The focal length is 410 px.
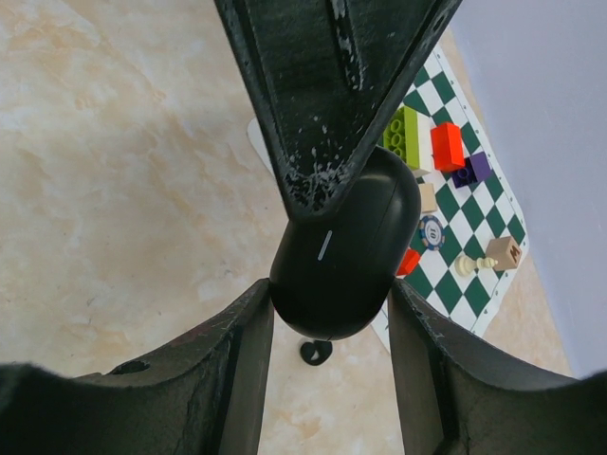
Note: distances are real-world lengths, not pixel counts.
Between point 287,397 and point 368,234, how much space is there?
0.756 ft

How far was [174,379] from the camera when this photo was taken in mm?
64

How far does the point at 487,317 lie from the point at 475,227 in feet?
0.361

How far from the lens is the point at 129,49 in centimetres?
29.8

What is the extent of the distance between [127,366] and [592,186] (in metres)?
0.595

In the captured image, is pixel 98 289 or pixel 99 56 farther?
pixel 99 56

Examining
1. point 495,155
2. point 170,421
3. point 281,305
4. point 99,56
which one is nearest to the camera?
point 170,421

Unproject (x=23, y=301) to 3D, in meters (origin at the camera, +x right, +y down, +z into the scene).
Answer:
(-0.153, 0.041, 0.238)

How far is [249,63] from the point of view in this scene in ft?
0.300

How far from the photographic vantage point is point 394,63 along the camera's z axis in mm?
90

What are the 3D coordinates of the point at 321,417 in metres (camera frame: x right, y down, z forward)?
(0.015, 0.152, 0.326)

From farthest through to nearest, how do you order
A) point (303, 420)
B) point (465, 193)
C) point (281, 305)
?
point (465, 193), point (303, 420), point (281, 305)

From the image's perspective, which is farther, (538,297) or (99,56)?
(538,297)

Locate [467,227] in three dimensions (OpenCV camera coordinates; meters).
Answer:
(0.200, 0.001, 0.485)

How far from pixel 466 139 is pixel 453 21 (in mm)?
186

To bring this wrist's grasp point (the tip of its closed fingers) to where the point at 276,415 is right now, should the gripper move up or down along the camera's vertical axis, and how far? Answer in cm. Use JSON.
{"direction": "down", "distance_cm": 11.8}

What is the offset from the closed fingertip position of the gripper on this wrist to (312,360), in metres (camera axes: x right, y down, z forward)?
(-0.003, 0.085, 0.179)

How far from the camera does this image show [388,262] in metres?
0.129

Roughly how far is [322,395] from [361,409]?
4.5cm

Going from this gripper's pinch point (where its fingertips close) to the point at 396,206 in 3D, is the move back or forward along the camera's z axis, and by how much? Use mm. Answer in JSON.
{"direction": "back", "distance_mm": 23}

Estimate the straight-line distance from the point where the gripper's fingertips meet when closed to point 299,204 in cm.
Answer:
5.3

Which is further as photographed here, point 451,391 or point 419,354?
point 419,354

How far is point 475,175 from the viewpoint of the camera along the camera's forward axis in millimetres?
463

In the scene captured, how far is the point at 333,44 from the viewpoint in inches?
3.56

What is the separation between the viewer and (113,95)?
11.25 inches

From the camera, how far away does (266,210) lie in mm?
334

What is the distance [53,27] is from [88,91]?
43 mm
